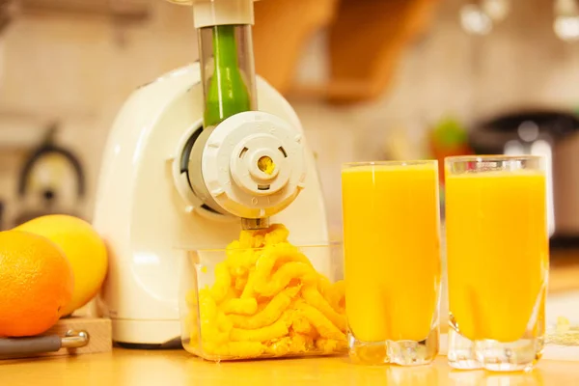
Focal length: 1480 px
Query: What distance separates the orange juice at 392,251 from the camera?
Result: 1.022 m.
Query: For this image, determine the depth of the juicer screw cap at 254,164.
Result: 1.081 m.
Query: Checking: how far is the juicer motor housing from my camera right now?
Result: 1.196 m.
